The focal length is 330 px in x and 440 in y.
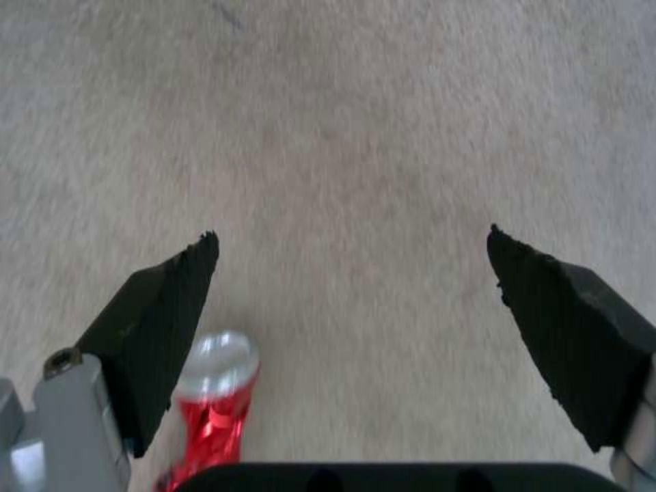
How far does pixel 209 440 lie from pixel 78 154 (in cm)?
16.4

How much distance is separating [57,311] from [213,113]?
14.3cm

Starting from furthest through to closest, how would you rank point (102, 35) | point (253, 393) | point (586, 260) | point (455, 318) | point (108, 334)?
point (586, 260) → point (455, 318) → point (253, 393) → point (102, 35) → point (108, 334)

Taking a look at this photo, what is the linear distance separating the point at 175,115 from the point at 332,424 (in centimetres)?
23.7

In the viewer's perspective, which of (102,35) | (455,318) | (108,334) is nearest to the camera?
(108,334)

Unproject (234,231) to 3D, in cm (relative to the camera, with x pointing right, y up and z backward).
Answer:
(-7.2, 0.8, -25.9)

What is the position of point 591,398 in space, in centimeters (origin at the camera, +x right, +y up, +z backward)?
(6.4, -2.8, -8.0)

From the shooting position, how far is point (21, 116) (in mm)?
201

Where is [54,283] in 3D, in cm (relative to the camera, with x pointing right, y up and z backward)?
(-17.8, -1.9, -21.6)

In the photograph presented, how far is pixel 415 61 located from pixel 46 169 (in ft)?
0.947

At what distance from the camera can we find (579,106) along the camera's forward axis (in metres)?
0.398

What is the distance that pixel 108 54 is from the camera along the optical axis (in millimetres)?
217

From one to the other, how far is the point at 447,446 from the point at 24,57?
1.445ft

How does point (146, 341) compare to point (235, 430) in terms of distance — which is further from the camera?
point (235, 430)

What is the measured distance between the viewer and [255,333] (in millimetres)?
274

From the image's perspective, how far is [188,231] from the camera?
24.6 centimetres

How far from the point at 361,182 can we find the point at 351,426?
0.174m

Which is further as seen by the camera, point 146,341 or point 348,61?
point 348,61

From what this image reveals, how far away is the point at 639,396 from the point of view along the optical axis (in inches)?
2.85

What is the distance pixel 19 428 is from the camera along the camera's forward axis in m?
0.066

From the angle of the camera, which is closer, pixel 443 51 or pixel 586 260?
pixel 443 51

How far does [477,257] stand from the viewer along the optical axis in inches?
14.19

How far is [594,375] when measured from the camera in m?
0.080
